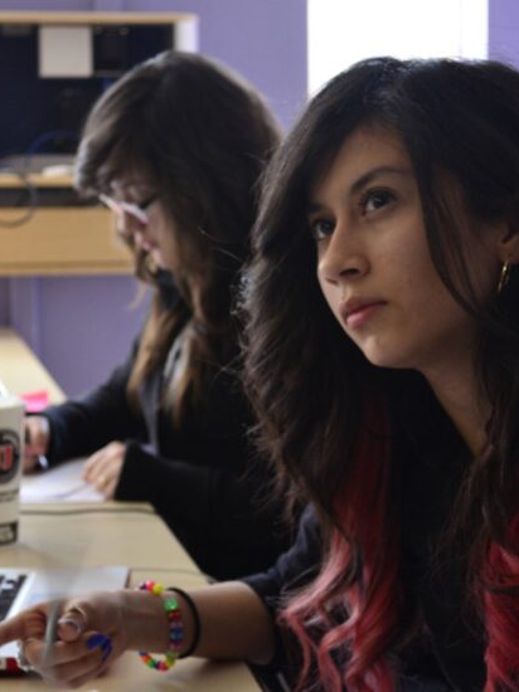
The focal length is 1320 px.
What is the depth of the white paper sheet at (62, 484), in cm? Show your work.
Endpoints: (20, 500), (103, 498)
True span ≈ 11.5 cm
Span in the image = √((103 − 20)² + (500 − 498)²) = 83 px
Depth = focal length × true span / span in the image = 1320 × 11.5 / 83 = 182.9 cm
